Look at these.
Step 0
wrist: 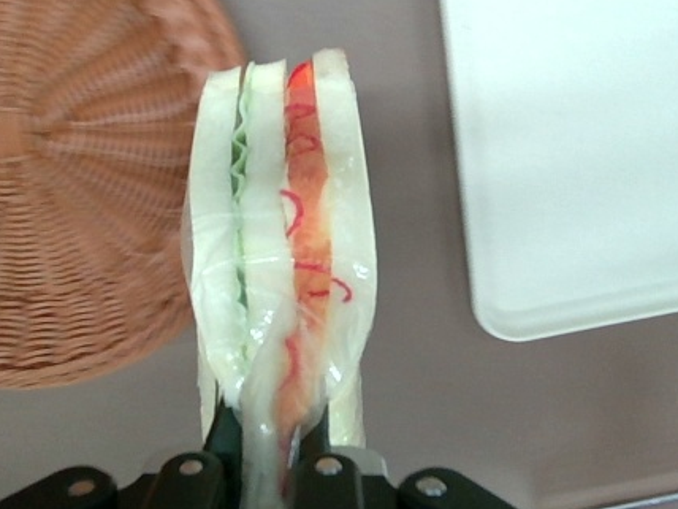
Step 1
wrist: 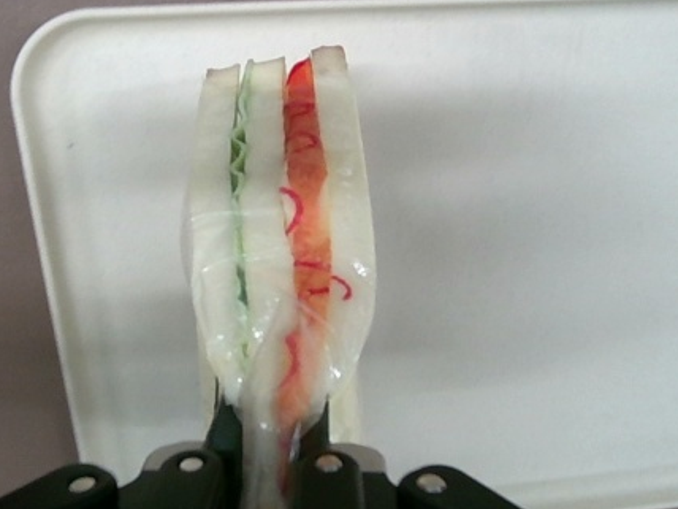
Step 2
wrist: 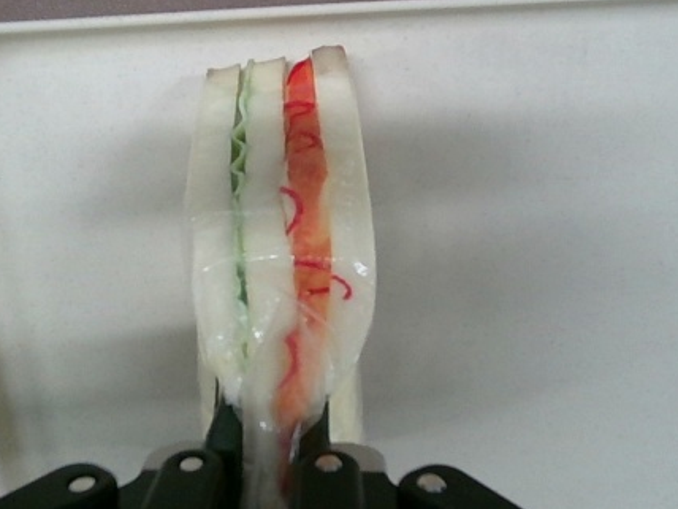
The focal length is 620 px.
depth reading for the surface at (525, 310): 253 millimeters.
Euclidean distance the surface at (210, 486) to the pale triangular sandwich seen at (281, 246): 61 millimeters.
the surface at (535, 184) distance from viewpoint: 237 millimeters.
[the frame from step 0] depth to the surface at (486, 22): 365 millimeters.
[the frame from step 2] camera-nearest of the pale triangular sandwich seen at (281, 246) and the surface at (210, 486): The surface at (210, 486).
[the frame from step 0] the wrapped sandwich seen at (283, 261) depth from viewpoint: 155 millimeters.
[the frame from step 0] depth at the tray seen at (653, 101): 392 millimeters.
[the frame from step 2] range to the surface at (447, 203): 235 millimeters.
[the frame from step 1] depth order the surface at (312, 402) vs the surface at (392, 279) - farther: The surface at (392, 279).
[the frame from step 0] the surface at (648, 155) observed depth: 405 millimeters.
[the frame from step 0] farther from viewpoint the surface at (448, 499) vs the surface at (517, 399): The surface at (517, 399).
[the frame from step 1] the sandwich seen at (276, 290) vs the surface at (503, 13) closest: The sandwich seen at (276, 290).
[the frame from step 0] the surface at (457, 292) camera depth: 430 millimeters.
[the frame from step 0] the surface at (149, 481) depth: 120 millimeters.
